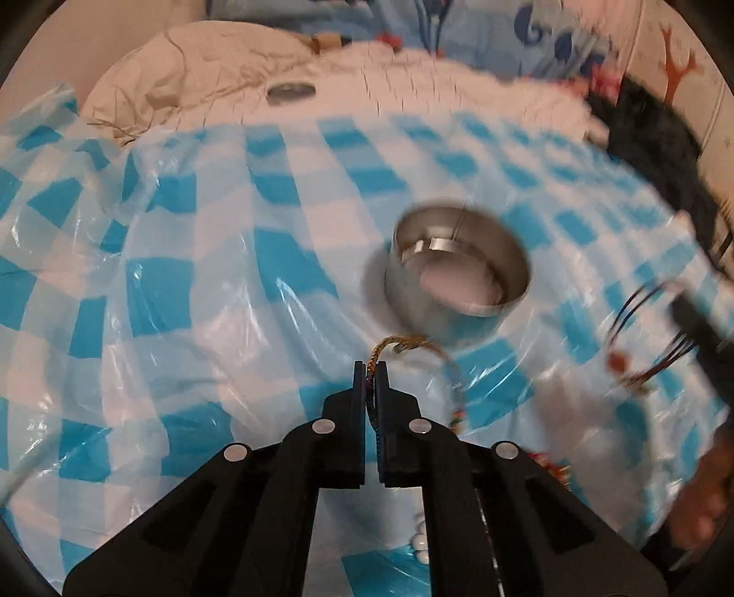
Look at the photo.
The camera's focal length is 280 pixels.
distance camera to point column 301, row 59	52 cm.
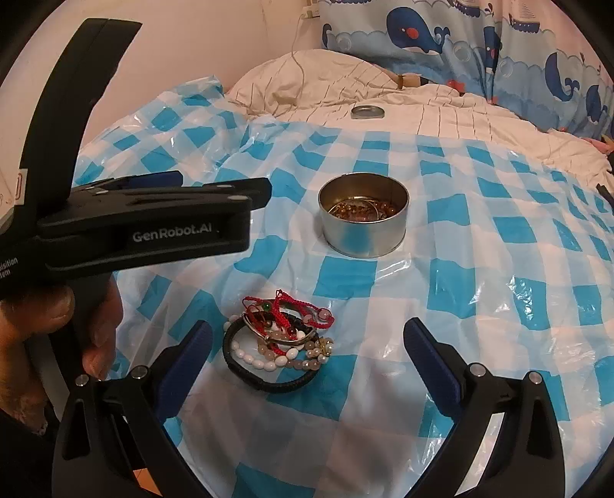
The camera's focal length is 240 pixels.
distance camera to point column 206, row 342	10 cm.
